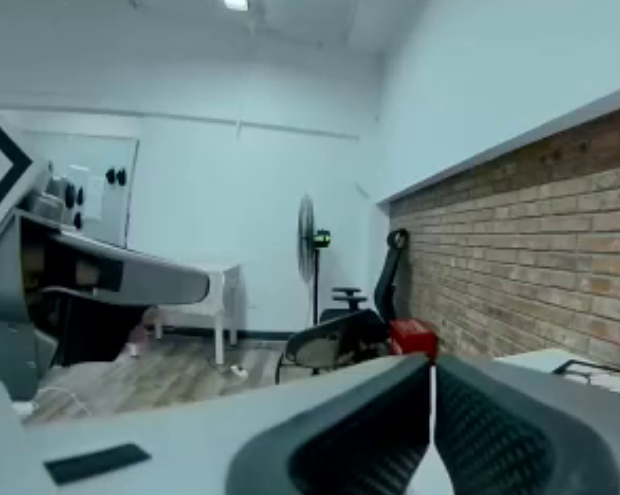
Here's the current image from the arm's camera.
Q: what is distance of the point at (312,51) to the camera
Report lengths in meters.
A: 3.25
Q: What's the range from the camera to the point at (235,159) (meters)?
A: 3.29
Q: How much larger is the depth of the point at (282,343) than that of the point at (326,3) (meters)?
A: 0.73
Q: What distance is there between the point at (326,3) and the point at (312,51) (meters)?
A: 0.74
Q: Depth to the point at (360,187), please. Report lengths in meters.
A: 3.26
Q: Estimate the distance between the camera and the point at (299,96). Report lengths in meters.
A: 3.26
